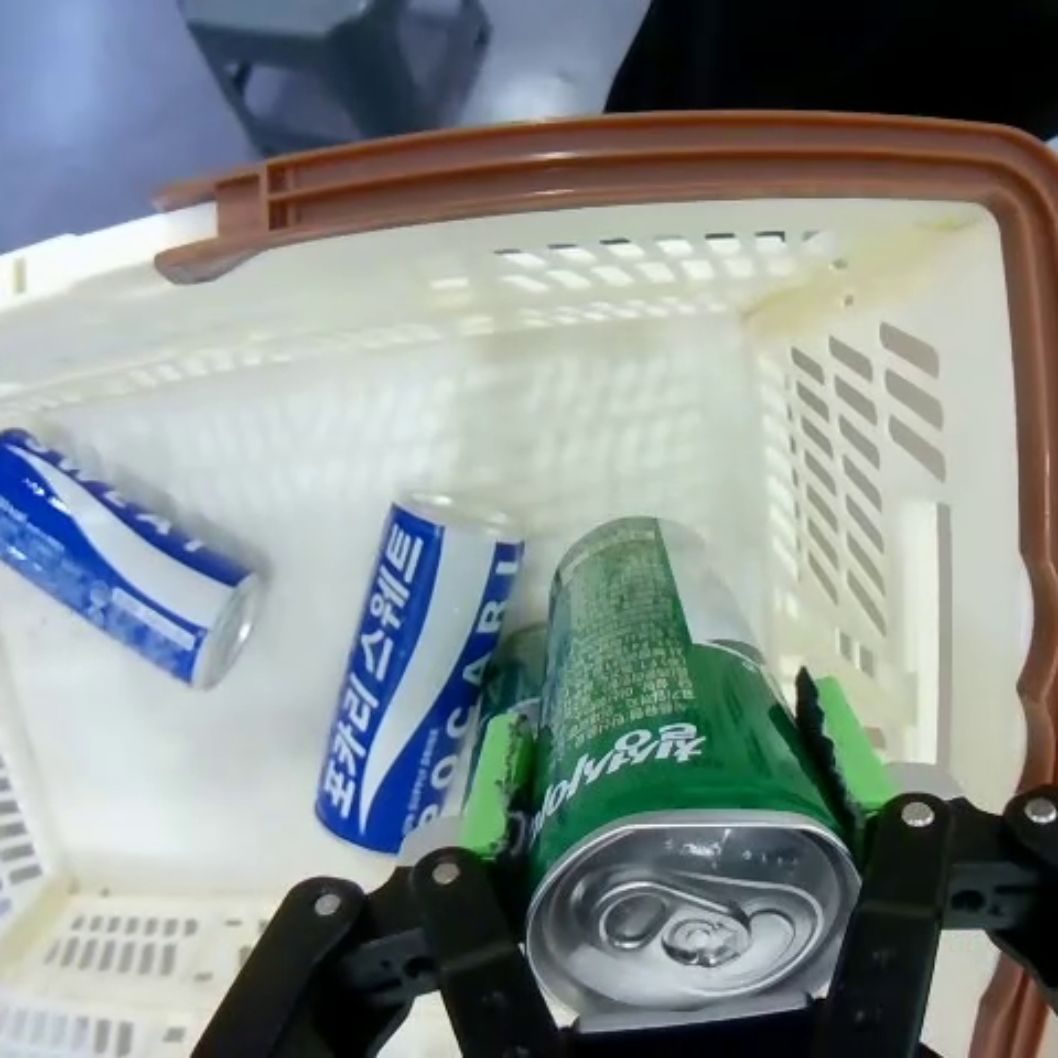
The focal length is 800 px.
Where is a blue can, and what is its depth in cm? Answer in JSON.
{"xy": [448, 560], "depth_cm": 26.2}
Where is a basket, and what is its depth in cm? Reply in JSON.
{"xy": [801, 336], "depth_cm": 25.2}
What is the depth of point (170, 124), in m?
0.895
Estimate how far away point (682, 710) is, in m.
0.124
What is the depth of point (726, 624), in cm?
16.0
